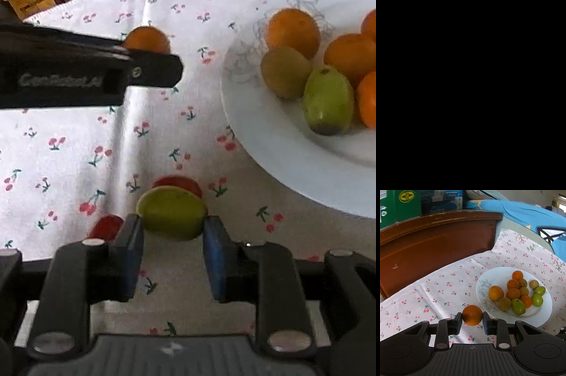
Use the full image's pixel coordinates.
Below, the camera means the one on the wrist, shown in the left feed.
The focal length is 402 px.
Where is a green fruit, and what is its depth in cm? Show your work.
Pixel: (172, 212)
Endpoints: (163, 236), (179, 187)
Apparent size = √((179 − 163)² + (236 − 187)²) = 52 px
True size ≈ 1.8 cm
Distance from the camera = focal length × true size ÷ apparent size = 402 × 1.8 ÷ 52 = 13.9 cm
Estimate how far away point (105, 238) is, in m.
0.184
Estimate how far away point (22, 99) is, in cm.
11.9
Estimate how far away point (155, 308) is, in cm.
16.8
